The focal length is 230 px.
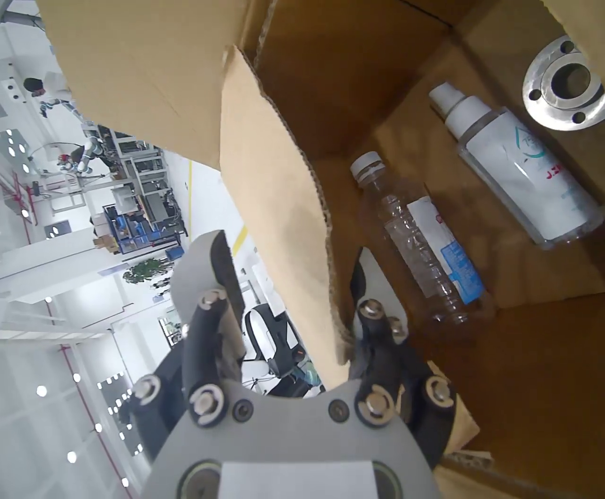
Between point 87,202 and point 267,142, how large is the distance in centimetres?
686.9

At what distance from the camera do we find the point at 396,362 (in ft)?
0.233

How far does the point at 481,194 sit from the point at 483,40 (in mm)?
116

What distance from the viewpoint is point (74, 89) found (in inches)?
5.83

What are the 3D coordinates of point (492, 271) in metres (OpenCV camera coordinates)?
(0.182, 0.019, 0.200)

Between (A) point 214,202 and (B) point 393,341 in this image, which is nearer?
(B) point 393,341

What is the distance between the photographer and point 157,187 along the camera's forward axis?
4.918 meters

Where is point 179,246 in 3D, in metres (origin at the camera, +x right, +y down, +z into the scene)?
(-3.253, -0.135, 6.362)

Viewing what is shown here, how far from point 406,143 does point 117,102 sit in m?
0.256

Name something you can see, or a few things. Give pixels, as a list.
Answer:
- white spray bottle [516, 176]
- clear plastic bottle [421, 240]
- metal flange [563, 90]

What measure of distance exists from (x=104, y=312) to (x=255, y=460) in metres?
8.268

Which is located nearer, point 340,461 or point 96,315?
point 340,461

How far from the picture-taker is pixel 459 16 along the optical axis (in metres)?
0.149

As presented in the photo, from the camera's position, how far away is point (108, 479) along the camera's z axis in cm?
521.3

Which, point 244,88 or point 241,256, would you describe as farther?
point 241,256

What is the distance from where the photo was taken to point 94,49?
12.3 centimetres

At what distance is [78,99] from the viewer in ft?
0.512

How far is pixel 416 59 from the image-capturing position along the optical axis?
6.84 inches
